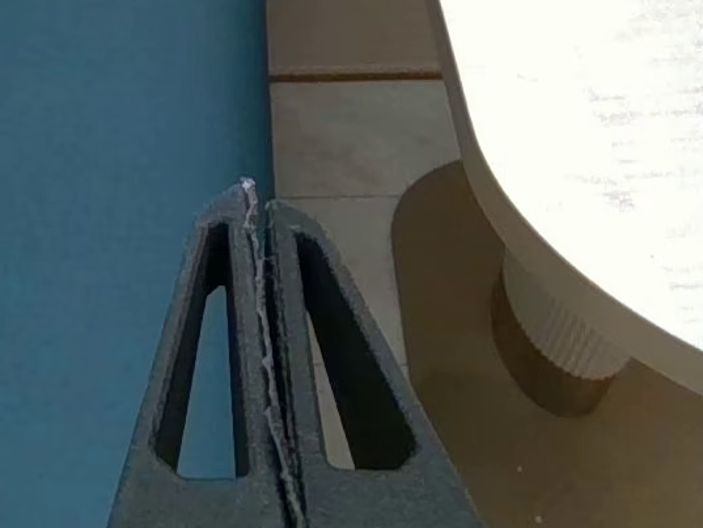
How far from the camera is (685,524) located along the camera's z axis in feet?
3.59

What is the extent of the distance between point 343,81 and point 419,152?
23.1 centimetres

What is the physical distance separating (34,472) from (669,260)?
40.0 cm

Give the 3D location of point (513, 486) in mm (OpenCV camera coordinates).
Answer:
(188, 269, 1097)

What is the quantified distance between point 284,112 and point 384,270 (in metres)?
0.41

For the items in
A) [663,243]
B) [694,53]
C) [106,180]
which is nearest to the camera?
[663,243]

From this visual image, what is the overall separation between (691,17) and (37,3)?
70.4 centimetres

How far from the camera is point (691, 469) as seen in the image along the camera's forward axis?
113.7cm

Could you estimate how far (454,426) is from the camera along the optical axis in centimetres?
114.2

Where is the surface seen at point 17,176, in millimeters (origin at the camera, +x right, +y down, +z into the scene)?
(-297, -79, 725)

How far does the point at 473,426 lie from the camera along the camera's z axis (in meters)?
1.14

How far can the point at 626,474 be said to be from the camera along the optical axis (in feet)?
3.68

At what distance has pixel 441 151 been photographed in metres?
1.53

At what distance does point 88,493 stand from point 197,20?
555mm

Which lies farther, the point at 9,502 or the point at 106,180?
the point at 106,180

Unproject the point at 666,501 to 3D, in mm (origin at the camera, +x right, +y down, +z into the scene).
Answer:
(362, 280, 1109)

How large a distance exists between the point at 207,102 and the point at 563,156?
1.635 ft

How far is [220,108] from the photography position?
0.81 metres

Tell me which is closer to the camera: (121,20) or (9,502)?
(9,502)

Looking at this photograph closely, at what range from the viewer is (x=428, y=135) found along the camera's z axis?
1.56 m

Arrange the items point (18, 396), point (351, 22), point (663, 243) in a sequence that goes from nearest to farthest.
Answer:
point (663, 243) < point (18, 396) < point (351, 22)

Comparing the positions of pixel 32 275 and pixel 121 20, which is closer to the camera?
pixel 32 275

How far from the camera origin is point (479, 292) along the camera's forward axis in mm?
1284
